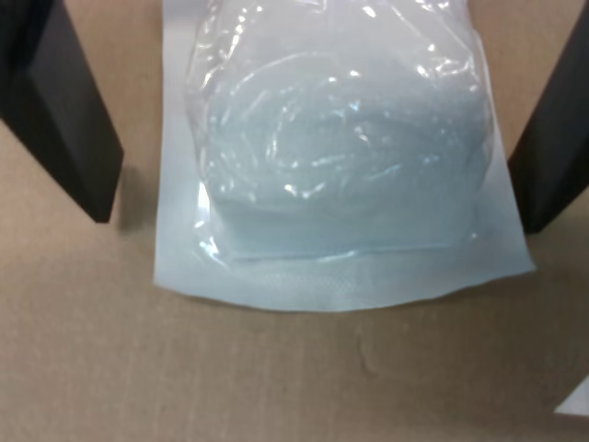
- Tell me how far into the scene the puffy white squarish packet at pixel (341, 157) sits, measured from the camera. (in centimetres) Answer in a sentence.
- The camera sees the puffy white squarish packet at pixel (341, 157) at a depth of 9.3 centimetres.
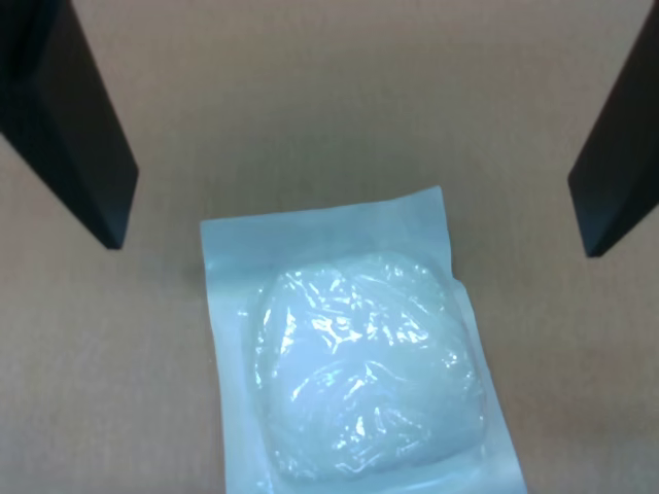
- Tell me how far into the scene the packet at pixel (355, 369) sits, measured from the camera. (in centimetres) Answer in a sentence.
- The camera sees the packet at pixel (355, 369) at a depth of 14.2 centimetres.
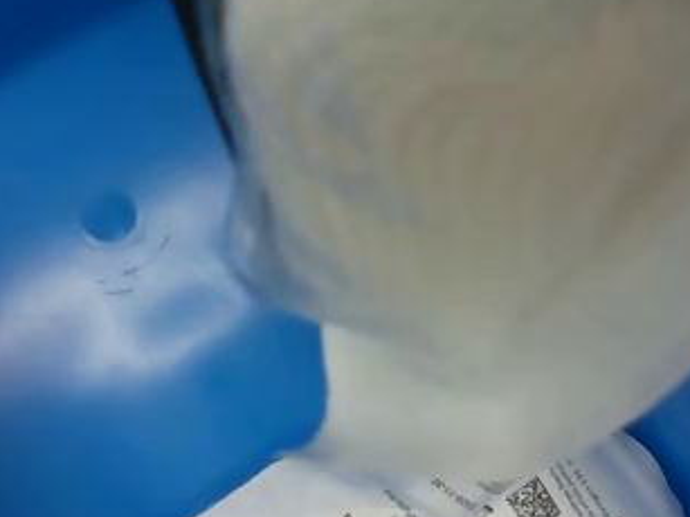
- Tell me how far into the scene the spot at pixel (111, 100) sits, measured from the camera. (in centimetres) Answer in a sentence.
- The camera sees the spot at pixel (111, 100) at a depth of 30.7 centimetres.
